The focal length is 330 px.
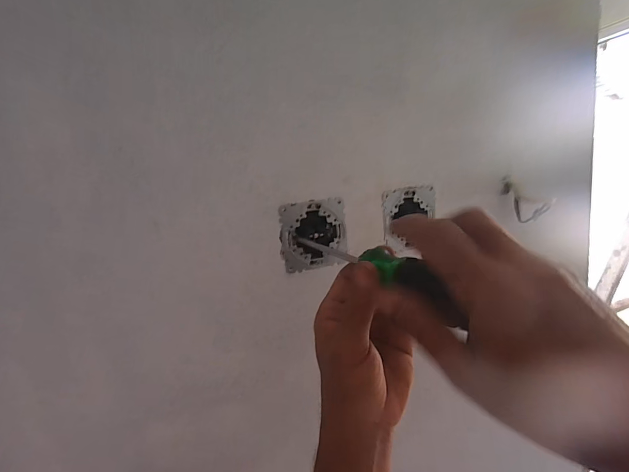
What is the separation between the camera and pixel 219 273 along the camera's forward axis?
32.4 cm

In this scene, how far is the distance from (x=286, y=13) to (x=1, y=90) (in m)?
0.24

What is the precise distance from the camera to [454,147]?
0.40m

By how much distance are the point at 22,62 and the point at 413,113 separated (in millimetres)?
352

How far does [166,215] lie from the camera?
0.979ft

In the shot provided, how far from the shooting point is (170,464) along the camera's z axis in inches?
12.94

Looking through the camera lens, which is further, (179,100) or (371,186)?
(371,186)

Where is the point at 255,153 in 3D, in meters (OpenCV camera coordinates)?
(-0.057, -0.079, 0.320)

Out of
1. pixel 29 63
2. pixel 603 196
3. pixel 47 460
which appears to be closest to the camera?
pixel 29 63

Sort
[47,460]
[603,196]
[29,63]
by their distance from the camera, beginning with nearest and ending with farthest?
[29,63] < [47,460] < [603,196]

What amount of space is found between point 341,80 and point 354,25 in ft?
0.17

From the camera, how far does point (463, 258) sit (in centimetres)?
16.4

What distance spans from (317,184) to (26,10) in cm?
26.8

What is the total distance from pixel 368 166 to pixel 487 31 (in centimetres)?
22.4

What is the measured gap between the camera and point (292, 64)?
317 mm

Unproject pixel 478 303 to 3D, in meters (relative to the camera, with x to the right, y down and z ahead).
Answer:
(0.078, 0.032, 0.158)

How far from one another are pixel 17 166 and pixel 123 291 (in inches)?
4.94

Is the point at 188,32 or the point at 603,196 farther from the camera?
the point at 603,196

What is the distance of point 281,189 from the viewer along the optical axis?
33.0 centimetres

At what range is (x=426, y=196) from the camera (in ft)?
1.27

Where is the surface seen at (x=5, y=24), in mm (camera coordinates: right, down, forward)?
(-229, -157, 248)

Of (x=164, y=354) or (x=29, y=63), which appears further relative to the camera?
(x=164, y=354)

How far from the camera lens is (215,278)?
1.062 ft
